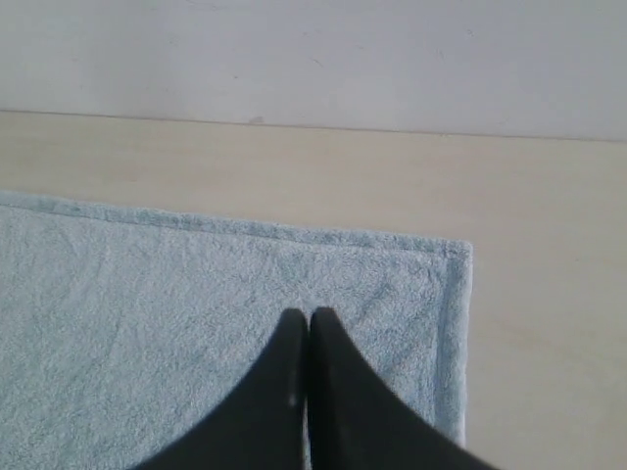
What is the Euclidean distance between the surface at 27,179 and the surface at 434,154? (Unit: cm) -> 48.2
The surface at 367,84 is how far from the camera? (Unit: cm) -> 52.4
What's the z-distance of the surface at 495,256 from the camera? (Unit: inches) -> 17.4
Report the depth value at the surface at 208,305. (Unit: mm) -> 440
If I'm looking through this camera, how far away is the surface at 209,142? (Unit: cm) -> 59.5
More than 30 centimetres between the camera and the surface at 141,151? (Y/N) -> Y
